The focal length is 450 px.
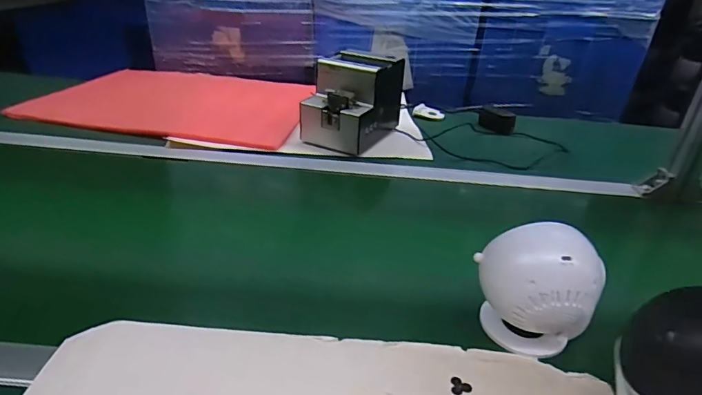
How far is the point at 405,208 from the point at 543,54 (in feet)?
1.749

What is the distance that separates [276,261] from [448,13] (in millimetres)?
788

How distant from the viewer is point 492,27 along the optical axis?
1099mm

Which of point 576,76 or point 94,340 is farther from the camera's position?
point 576,76

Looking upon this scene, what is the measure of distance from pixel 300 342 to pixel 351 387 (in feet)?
0.212

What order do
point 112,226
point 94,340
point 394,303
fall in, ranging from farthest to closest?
1. point 394,303
2. point 112,226
3. point 94,340

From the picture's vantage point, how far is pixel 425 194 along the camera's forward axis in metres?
1.298

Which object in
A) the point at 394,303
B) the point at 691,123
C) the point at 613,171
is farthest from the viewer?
the point at 394,303

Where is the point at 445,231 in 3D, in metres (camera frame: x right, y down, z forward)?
(0.269, 0.098, 1.297)

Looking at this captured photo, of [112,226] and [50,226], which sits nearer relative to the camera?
[50,226]

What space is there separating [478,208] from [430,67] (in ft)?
1.333

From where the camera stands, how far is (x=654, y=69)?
1.362 meters

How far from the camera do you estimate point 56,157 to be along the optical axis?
0.799 m

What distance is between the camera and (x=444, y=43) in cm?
112.1

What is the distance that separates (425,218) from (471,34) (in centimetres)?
50.6

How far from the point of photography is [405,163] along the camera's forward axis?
2.731 feet

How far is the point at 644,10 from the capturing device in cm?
106.5

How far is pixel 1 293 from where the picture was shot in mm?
699

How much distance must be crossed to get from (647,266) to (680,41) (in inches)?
33.76

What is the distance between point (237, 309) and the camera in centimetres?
122.6

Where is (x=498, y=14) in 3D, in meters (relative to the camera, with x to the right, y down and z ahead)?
(0.354, -0.436, 1.085)

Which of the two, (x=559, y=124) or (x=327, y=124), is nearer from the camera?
(x=327, y=124)

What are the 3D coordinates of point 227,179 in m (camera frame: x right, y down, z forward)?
(-0.324, -0.048, 1.188)
